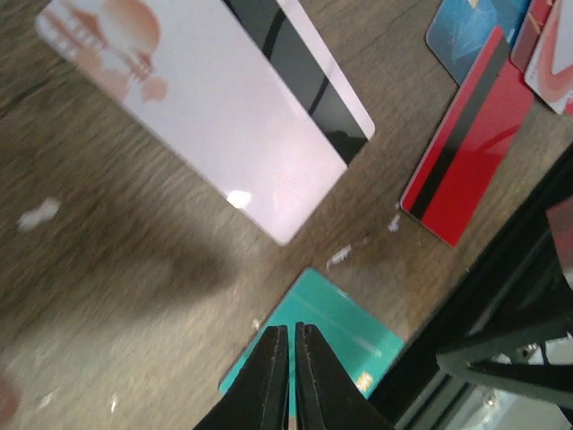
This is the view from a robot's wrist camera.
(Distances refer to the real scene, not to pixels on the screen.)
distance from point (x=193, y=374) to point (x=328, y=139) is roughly 90 millimeters
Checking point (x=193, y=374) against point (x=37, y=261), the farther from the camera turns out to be point (x=193, y=374).
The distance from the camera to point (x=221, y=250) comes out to 107 millimeters.
